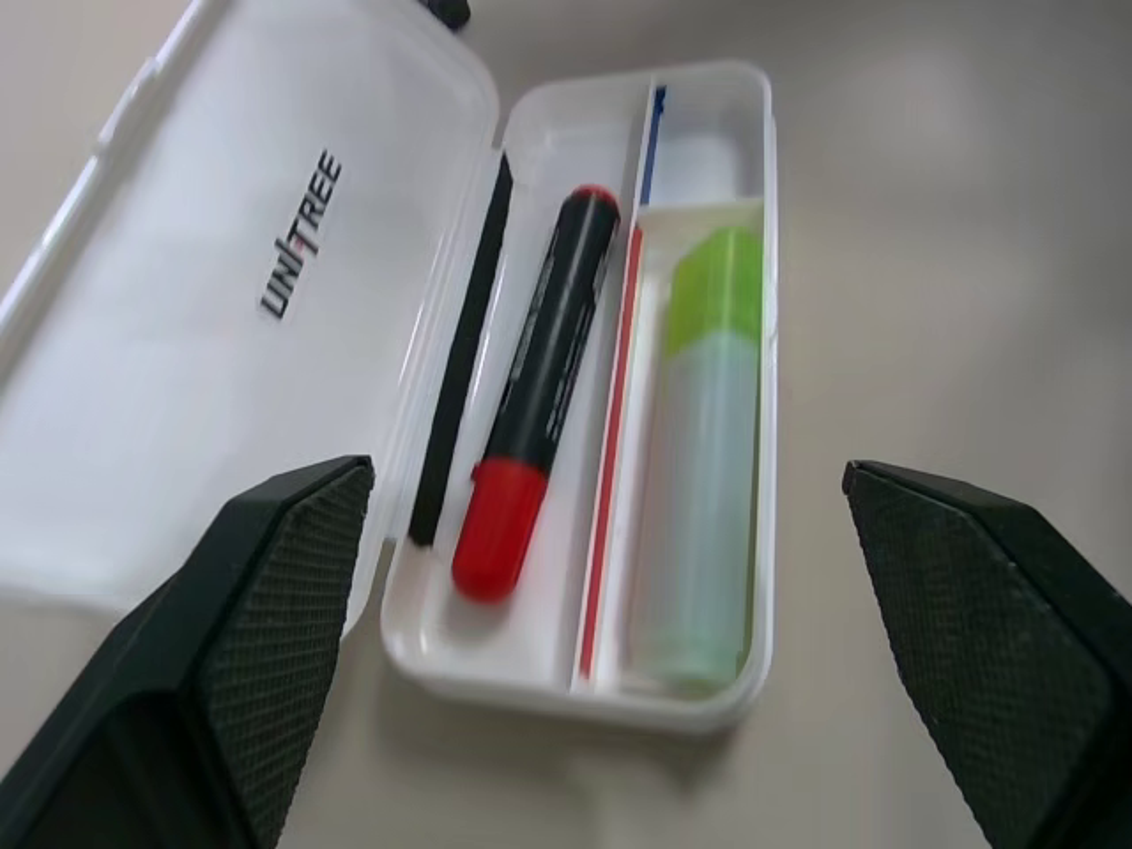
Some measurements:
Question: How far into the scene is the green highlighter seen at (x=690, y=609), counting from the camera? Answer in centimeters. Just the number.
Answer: 13.2

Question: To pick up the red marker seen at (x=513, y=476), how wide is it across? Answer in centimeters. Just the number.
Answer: 1.5

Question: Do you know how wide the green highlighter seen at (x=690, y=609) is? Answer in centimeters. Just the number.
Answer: 2.3

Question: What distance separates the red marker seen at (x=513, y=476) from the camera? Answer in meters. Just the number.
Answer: 0.154

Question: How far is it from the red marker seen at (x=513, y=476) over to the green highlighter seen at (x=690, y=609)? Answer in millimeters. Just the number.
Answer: 48

